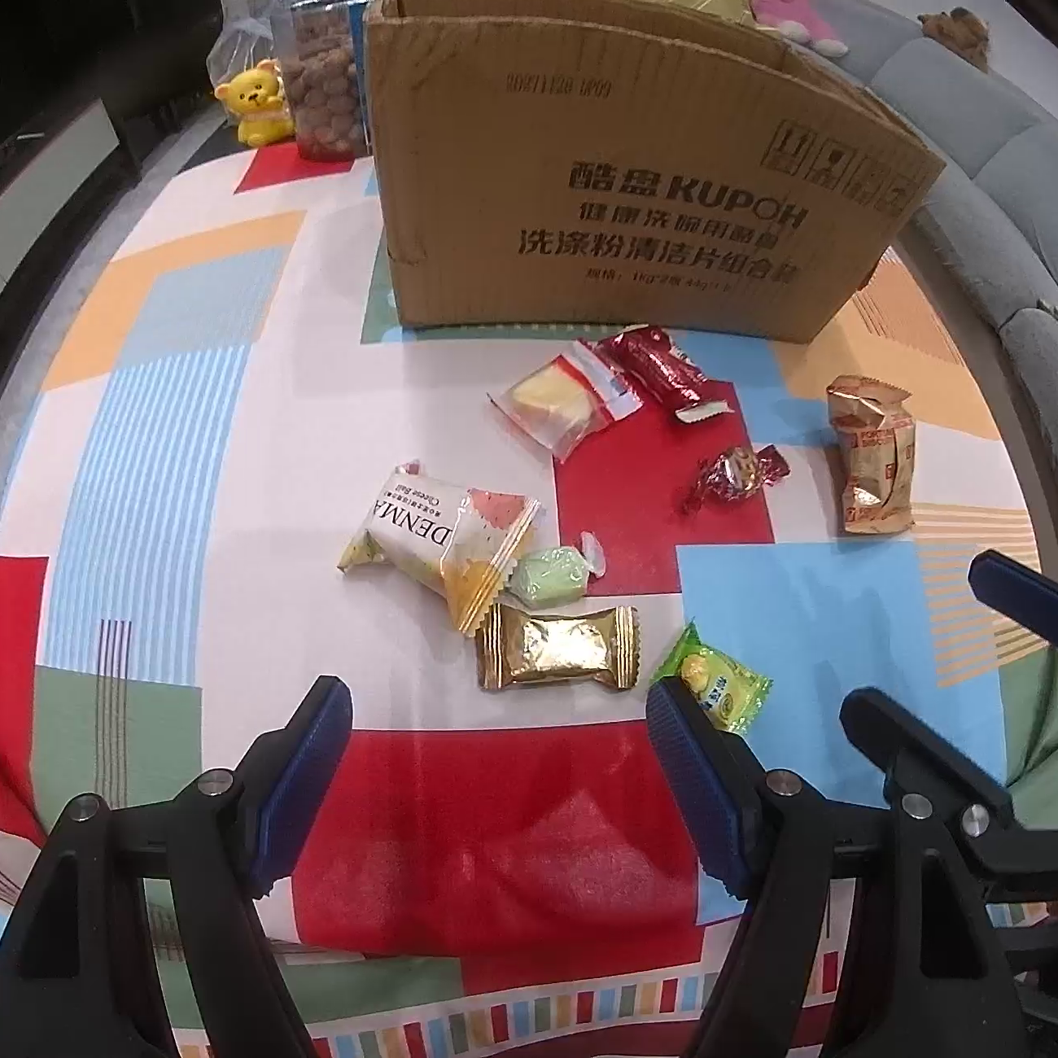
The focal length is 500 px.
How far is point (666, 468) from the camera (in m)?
0.204
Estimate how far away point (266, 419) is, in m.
0.205
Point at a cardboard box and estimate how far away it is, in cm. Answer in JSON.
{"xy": [615, 159], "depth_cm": 13.2}
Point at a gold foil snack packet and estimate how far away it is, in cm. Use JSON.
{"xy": [452, 538], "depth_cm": 15.4}
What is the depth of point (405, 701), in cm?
17.1
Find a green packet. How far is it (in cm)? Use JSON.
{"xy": [732, 692], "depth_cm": 16.3}
